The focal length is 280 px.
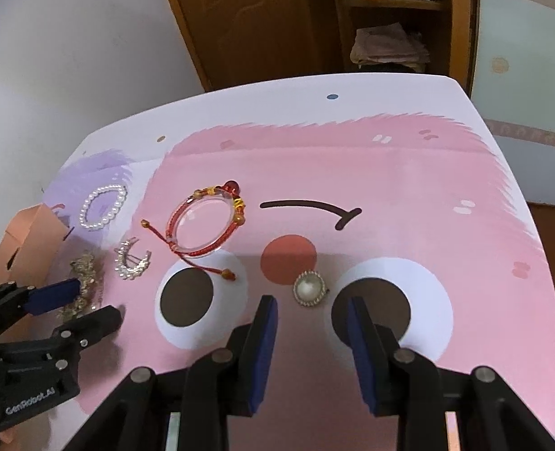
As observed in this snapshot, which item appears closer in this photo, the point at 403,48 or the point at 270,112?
the point at 270,112

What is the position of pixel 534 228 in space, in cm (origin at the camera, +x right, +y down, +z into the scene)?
(17.1, 0.1, 12.5)

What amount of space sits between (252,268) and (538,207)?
1.242 meters

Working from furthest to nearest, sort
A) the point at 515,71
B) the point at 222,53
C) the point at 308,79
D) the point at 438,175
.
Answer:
1. the point at 222,53
2. the point at 515,71
3. the point at 308,79
4. the point at 438,175

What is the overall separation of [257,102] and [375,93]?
137 millimetres

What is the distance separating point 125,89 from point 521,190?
1.716 m

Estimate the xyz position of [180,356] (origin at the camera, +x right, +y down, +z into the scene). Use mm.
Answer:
(-59, 75, 142)

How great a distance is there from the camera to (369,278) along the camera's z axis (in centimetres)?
14.2

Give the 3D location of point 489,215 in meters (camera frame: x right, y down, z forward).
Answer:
(0.138, -0.007, 0.142)

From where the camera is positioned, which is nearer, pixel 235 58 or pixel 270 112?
pixel 270 112

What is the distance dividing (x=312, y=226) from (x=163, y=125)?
28.5cm

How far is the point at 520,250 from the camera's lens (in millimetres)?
121

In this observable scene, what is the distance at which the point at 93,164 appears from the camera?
0.353 meters

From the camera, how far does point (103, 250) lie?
218mm

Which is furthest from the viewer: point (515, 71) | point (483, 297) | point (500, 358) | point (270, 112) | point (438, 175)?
point (515, 71)

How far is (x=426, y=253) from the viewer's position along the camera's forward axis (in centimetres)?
14.1

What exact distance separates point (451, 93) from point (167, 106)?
40.4 cm

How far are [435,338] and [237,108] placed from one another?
30.3 cm

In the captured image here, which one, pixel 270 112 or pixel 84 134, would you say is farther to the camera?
pixel 84 134

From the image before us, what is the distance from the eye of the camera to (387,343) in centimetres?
7.9

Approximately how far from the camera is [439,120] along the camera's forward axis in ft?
0.695

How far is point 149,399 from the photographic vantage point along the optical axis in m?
0.058

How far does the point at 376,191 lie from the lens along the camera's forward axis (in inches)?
7.02
